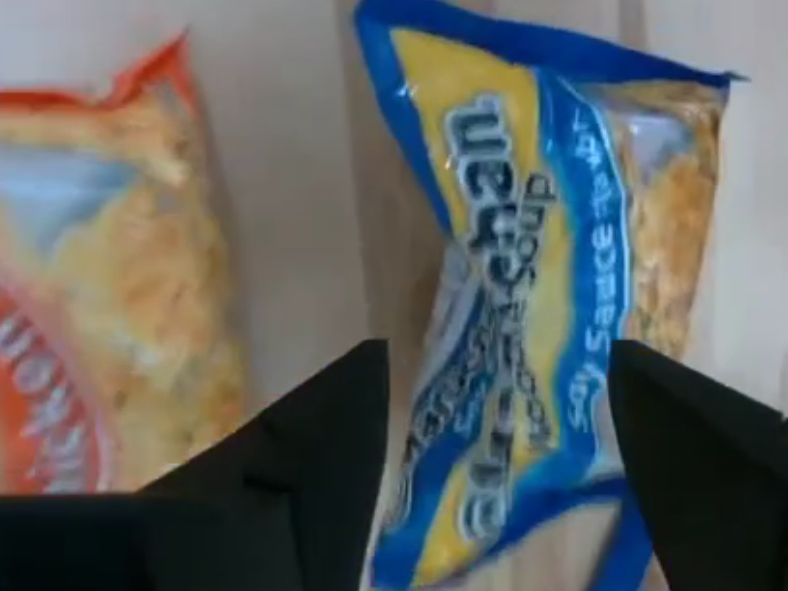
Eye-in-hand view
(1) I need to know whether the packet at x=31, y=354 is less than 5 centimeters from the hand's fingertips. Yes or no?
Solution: No.
